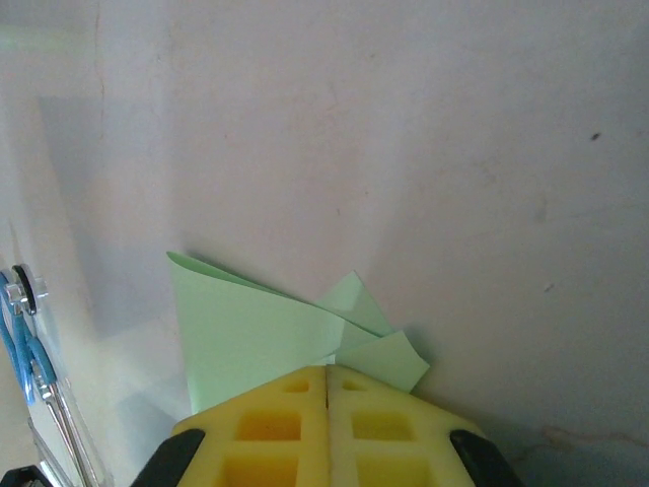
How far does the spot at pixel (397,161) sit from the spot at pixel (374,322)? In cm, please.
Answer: Approximately 3.2 centimetres
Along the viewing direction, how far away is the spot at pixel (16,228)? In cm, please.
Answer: Approximately 31.4 centimetres
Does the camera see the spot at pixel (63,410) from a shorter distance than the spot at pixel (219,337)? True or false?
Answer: False
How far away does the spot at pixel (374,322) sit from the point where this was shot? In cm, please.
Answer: Approximately 7.9 centimetres
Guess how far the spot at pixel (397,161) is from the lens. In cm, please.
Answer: Approximately 6.8 centimetres
